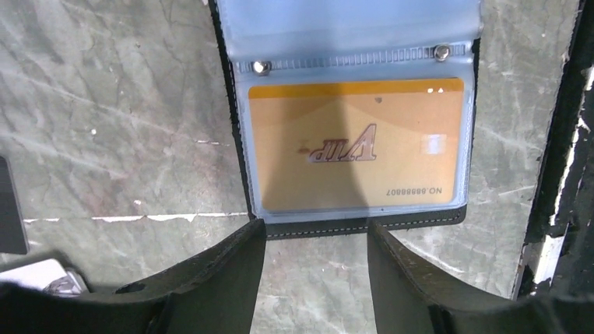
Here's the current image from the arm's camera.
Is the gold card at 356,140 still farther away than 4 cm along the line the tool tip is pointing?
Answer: no
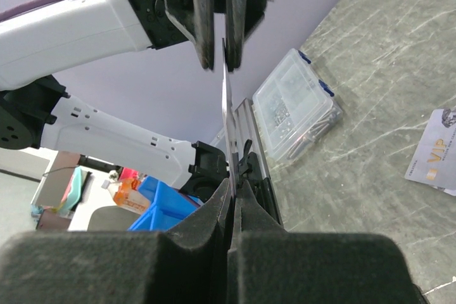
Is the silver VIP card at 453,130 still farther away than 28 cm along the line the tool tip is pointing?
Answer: no
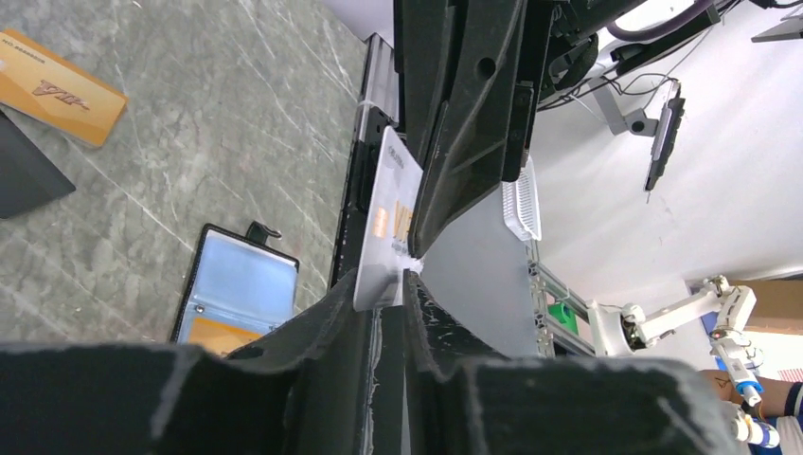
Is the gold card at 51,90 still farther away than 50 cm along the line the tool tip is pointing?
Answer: no
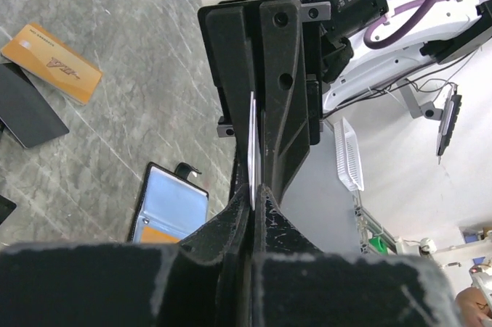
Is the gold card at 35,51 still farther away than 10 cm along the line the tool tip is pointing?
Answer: yes
